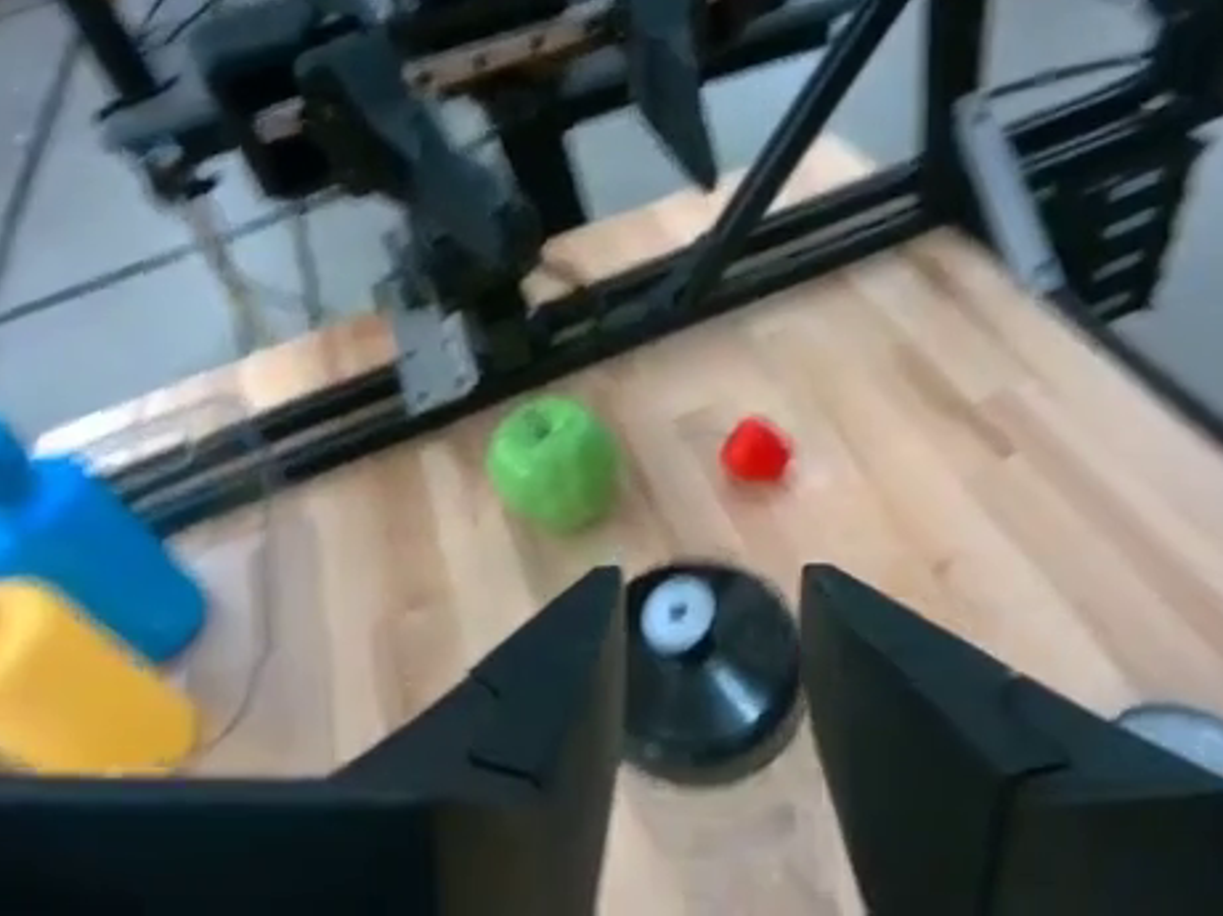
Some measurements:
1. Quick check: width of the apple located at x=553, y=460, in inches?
3.3 inches
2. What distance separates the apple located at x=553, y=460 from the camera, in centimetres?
50.9 centimetres
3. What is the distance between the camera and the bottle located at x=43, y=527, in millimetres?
441 millimetres
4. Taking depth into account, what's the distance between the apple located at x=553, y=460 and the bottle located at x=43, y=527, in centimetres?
26.9 centimetres
